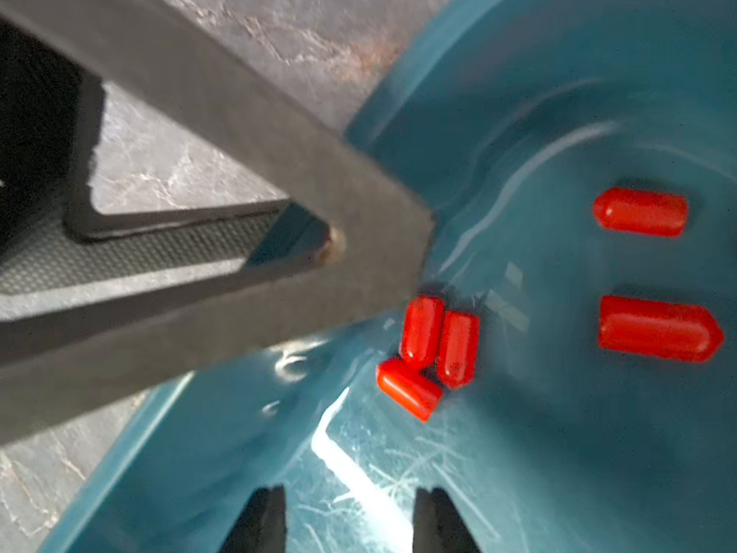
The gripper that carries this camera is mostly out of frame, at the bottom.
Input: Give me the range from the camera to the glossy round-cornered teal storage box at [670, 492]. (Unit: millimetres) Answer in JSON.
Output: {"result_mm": 114}
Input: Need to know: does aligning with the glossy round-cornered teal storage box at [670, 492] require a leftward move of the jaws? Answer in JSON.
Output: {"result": false}
